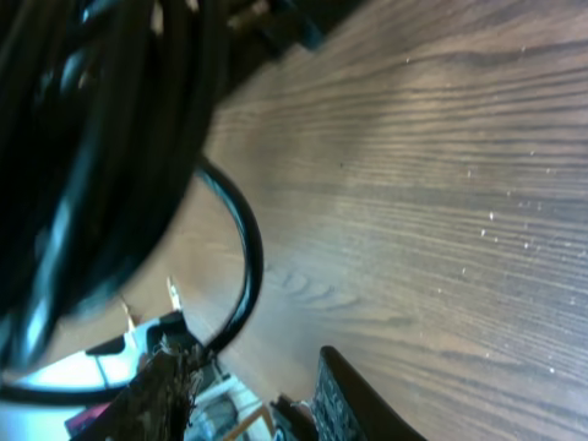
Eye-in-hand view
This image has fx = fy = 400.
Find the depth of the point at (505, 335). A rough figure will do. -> 9 inches
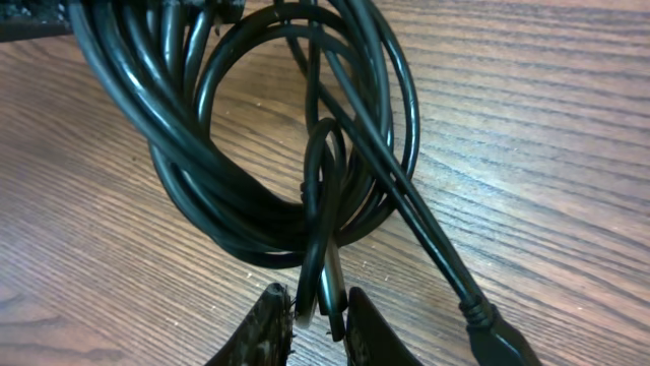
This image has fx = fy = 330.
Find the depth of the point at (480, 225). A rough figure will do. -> 6 inches
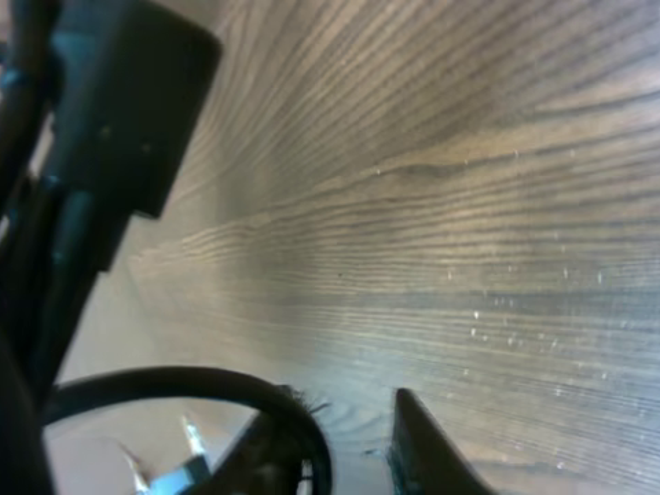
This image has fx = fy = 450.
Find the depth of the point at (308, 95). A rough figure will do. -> 10 inches
